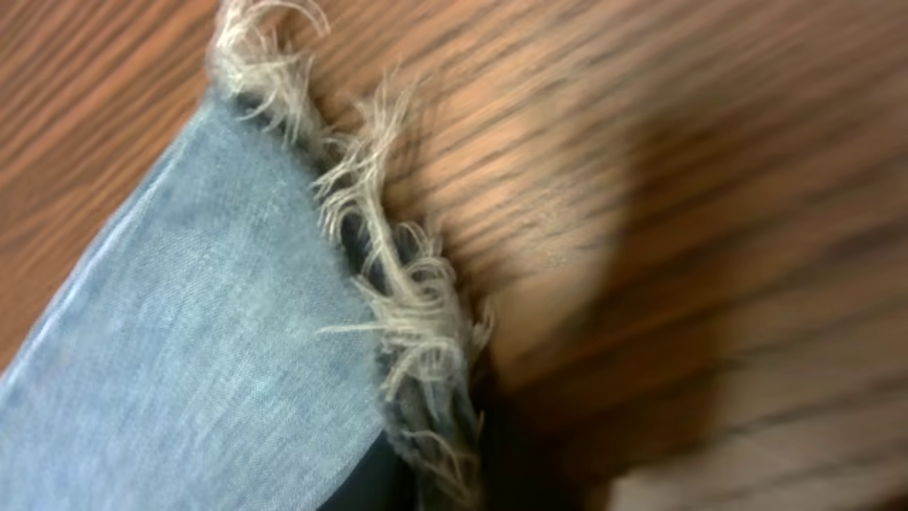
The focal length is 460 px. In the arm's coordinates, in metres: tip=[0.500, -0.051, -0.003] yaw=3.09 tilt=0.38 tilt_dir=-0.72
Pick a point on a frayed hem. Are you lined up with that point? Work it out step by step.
Frayed hem: pixel (405, 307)
Where the gripper would land: (448, 422)
Gap right in the picture ≈ -0.011 m
Gap up in the picture ≈ 0.023 m
Picture right, in the arm's axes = (cos(yaw), sin(yaw)) = (cos(3.09), sin(3.09)) = (-0.999, 0.052)
Picture up, in the arm's axes = (-sin(yaw), cos(yaw)) = (-0.052, -0.999)
Move = gap right · picture right + gap up · picture up = -0.011 · (-0.999, 0.052) + 0.023 · (-0.052, -0.999) = (0.010, -0.024) m
New position = tip + move = (0.500, -0.051) + (0.010, -0.024) = (0.510, -0.075) m
Length of the move = √(0.010² + (-0.024)²) = 0.026 m
Lined up (within 0.02 m)? 0.026 ≥ 0.02, so no
